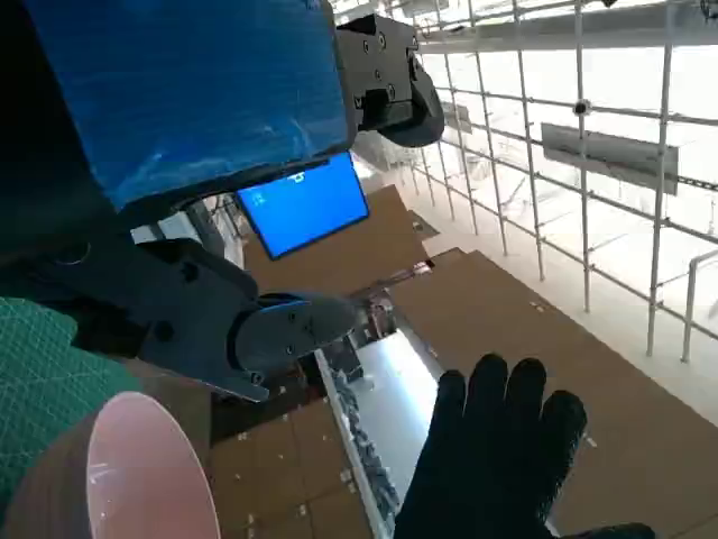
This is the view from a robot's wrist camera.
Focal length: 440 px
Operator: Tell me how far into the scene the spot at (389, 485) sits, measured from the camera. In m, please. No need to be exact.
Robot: 2.34 m
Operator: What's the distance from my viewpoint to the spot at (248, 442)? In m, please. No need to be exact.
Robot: 2.62 m
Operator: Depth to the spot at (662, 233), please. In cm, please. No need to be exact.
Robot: 303 cm
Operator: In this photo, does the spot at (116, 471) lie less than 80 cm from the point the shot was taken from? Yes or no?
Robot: yes
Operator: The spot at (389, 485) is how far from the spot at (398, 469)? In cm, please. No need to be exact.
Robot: 12 cm
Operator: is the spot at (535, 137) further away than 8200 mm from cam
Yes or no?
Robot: no
